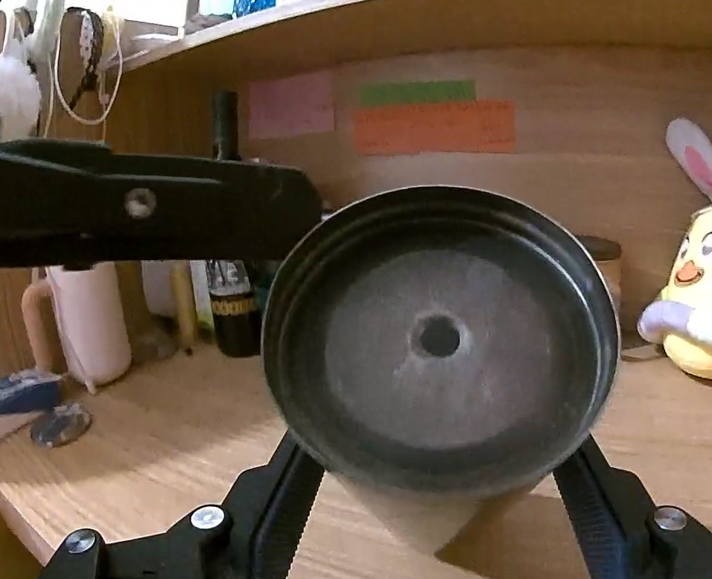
(1) Please tell me the depth of pixel (698, 319) as seen from the camera. (Unit: centimetres) Leave out the unit.
Solution: 30.2
(2) Which one is more in the foreground, pixel (608, 179) or pixel (390, 232)?
Solution: pixel (390, 232)
(3) For the log: distance between pixel (390, 232) and pixel (698, 319) (centimetres)? Leave out the unit.
Solution: 34.0
(4) Say whether pixel (662, 182) sits closer to the lens than pixel (466, 294) does.
Solution: no
(5) Quick check: how far is pixel (190, 40) from pixel (662, 182) (centimetres)? Leave out the unit.
Solution: 53.9
(6) What's the as-the-crow-flies distance from pixel (669, 557) to pixel (466, 294) (centimetres)? Leave out the unit.
Solution: 7.0
(7) What's the z-distance of pixel (669, 557) from the camera (centimetres)? Leave out the unit.
Solution: 5.6
